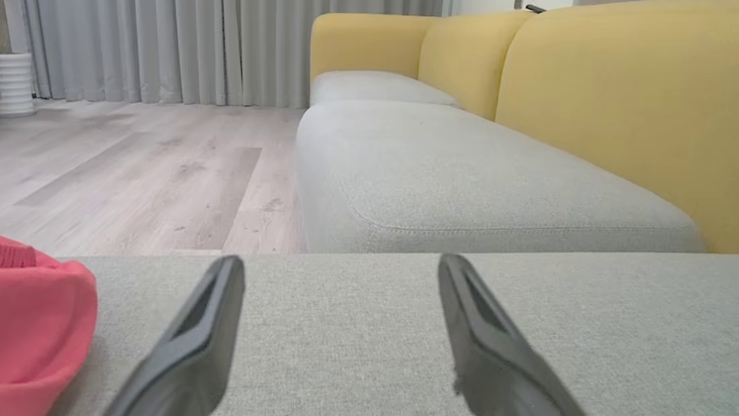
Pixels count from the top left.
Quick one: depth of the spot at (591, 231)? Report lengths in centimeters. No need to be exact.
Approximately 69 centimeters.
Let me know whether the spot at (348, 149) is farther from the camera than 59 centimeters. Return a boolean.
True
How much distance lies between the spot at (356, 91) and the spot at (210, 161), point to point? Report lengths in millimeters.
Approximately 717 millimeters.
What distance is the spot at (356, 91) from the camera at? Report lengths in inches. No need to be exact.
Approximately 77 inches.
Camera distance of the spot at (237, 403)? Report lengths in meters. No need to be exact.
Approximately 0.25 meters.
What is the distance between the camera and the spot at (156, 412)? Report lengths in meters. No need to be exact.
Approximately 0.06 meters.
